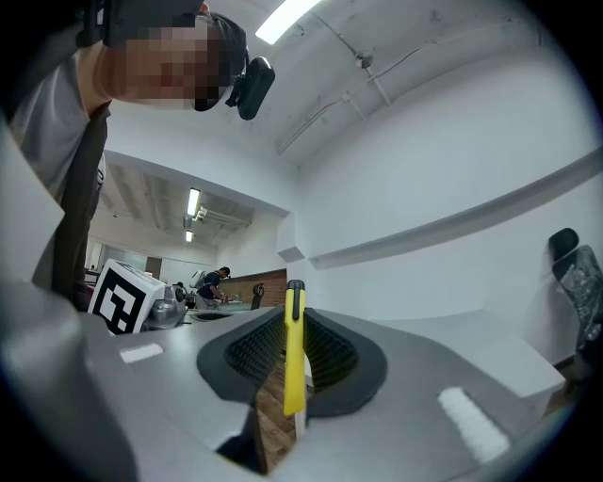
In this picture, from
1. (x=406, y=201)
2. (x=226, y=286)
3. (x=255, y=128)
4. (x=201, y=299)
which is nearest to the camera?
(x=406, y=201)

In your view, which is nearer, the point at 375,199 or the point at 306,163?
the point at 375,199

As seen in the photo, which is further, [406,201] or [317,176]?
[317,176]

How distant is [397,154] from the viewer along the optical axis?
118.4cm

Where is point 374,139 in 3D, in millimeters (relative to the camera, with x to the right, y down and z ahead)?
(900, -1170, 1416)

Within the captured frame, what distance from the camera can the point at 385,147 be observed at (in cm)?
129.2

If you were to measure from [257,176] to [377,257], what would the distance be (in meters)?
1.818

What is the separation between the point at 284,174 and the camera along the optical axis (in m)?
2.234

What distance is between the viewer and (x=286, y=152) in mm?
2251

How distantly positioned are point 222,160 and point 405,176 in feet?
6.773

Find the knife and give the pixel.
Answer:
[294,346]

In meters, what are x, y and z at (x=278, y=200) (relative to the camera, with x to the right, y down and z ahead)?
(-0.316, -0.508, 2.007)

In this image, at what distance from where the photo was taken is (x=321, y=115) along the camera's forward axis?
159.5 centimetres

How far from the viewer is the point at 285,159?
2353 mm

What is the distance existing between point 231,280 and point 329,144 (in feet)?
16.481

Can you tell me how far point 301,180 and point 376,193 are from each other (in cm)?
141.4

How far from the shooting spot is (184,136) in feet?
4.045

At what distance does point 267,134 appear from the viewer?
2090 millimetres
